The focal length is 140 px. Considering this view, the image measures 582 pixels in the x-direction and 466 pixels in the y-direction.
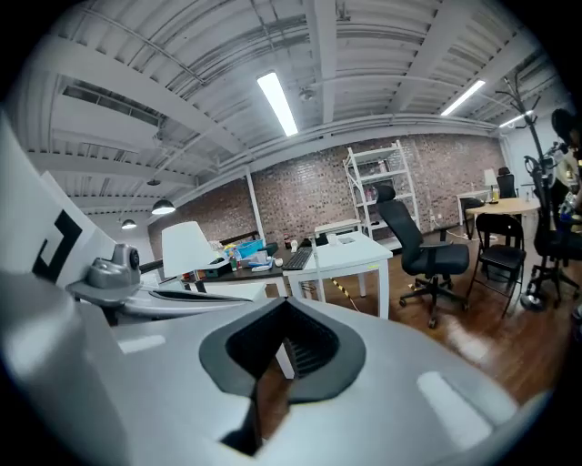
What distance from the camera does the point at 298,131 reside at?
2.261 metres

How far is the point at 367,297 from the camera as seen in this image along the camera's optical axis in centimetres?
133.7

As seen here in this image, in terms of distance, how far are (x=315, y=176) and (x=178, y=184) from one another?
337.8cm

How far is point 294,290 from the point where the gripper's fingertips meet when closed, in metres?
0.731

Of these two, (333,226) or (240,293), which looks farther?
(333,226)

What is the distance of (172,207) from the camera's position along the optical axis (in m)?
2.340

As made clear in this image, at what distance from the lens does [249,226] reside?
126.59 inches

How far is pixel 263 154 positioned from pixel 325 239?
265.2 cm

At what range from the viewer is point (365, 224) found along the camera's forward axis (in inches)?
89.97

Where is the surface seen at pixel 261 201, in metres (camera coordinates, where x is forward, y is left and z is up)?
(3.083, 0.631, 0.649)

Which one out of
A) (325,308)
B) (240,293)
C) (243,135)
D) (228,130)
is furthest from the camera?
(243,135)

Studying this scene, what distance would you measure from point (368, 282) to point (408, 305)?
0.649 meters

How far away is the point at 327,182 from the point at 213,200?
9.623 ft

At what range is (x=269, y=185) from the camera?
3.010 m

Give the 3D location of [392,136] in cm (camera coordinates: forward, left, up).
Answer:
(229.7, -233.0, 211.3)

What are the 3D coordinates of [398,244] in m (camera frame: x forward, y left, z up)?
(2.120, -2.014, -0.267)

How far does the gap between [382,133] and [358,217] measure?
2027 mm

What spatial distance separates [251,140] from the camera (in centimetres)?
269.2

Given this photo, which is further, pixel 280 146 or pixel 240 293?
pixel 280 146

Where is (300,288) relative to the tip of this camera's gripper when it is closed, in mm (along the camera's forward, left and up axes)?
(661, -75, -295)

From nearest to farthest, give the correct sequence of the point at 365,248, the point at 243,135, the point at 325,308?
the point at 325,308, the point at 365,248, the point at 243,135

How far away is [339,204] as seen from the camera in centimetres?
276.7

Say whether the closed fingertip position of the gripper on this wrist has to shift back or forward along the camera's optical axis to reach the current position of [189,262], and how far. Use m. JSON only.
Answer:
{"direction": "forward", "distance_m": 0.290}

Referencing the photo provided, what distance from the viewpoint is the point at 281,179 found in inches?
116.00

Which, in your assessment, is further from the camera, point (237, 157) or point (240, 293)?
point (237, 157)

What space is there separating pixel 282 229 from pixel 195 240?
260.1 centimetres

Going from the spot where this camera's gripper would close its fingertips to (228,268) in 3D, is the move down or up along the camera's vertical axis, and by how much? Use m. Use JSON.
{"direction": "down", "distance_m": 0.263}
